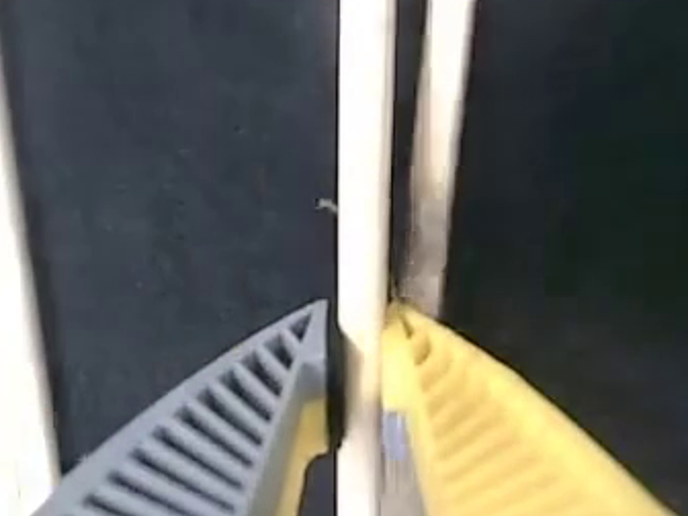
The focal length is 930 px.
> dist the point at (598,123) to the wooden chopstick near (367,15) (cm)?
3.5 cm.
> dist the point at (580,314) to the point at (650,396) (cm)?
1.6 cm.
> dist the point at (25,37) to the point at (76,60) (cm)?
0.8 cm.
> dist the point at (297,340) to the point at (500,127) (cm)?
4.1 cm.
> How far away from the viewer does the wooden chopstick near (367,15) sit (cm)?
12.2 cm.
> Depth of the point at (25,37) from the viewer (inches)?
5.4 in.
